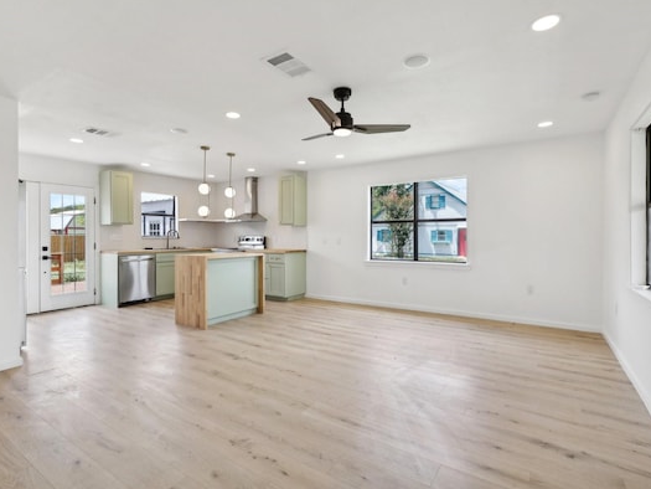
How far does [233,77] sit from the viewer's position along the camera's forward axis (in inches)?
114

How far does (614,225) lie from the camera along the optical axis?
3.75 metres

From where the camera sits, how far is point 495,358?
359 centimetres

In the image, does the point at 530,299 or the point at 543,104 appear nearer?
the point at 543,104

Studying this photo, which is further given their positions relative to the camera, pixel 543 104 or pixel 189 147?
pixel 189 147

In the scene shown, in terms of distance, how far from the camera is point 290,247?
7.54 m

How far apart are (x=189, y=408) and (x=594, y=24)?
143 inches

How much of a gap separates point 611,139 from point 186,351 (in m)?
5.12

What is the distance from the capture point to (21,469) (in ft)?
6.08

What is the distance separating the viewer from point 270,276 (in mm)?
6926

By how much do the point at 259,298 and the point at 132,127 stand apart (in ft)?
9.82

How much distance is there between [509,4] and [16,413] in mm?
4019

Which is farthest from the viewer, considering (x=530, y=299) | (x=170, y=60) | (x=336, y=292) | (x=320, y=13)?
(x=336, y=292)

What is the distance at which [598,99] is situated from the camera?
3.41 metres

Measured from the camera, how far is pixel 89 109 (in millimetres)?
3578

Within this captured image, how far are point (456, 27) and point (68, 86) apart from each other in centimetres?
313

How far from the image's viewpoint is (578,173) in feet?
15.2

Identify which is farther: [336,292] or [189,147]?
[336,292]

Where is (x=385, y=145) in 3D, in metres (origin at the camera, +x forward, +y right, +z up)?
(5.11, 0.85, 1.41)

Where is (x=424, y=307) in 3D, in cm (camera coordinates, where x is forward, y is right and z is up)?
(584, 160, -101)

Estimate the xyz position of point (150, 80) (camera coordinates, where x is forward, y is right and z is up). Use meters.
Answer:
(2.92, -1.45, 1.36)

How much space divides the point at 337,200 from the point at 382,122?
2.89 metres

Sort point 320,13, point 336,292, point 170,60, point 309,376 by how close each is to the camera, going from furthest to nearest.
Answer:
point 336,292 → point 309,376 → point 170,60 → point 320,13
